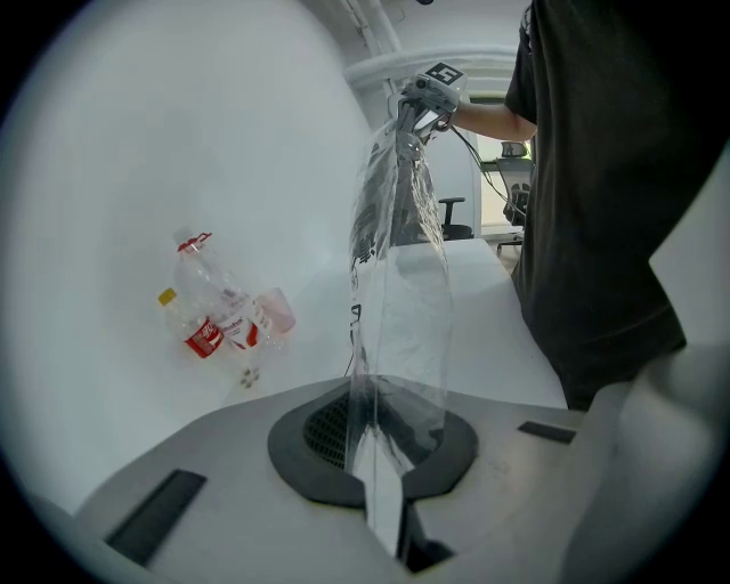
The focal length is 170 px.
Tell me the distance from the viewpoint to the spot at pixel (467, 308). A rough figure will do. Answer in a sentence. I'd say 32 centimeters.
From the camera's point of view, which is nearer: the spot at pixel (324, 153) or the spot at pixel (233, 293)? Answer in a sentence. The spot at pixel (233, 293) is closest.
How far is the spot at pixel (324, 153) from the spot at pixel (219, 257)? A rough figure will do. Tell me briefly. 70 centimeters
How far is the spot at pixel (219, 257) from where the picture was taken? A rough figure will do. Tell me briefly. About 29 centimeters.
Need depth of the spot at pixel (234, 194) from the camera. A rough figure will do. Tell me briefly. About 31 centimeters from the camera.
how far away is the spot at pixel (256, 290) from the spot at pixel (233, 293)
A rough figure will do. Tell me briefly. Best guess: 8 centimeters.
For the spot at pixel (339, 297) and the spot at pixel (256, 290), which is farther from the camera? Answer in a sentence. The spot at pixel (339, 297) is the more distant one.
Distance, the spot at pixel (234, 194) to the spot at pixel (467, 308)? A rough figure will do. Tell me briefly. approx 57 centimeters
